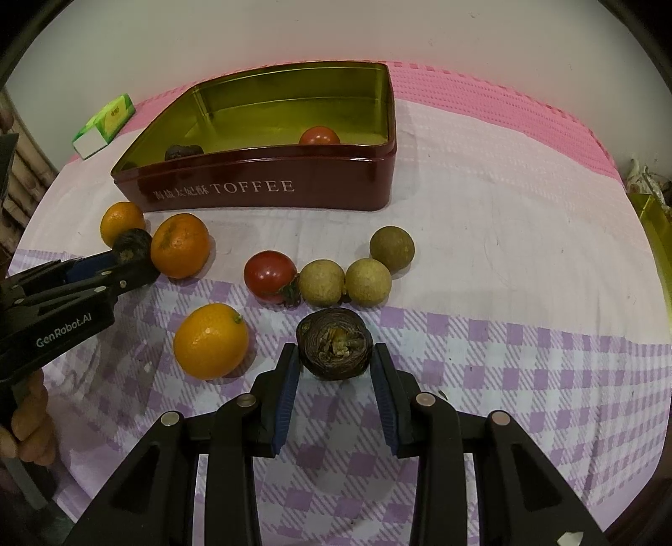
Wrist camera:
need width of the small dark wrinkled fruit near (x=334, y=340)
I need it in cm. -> 3 centimetres
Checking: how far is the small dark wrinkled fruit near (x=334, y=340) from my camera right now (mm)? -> 111 millimetres
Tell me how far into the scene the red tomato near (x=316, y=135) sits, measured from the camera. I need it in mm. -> 164 millimetres
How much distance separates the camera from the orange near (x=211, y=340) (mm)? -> 106 millimetres
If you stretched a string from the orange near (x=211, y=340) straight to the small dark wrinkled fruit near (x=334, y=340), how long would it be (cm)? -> 6 centimetres
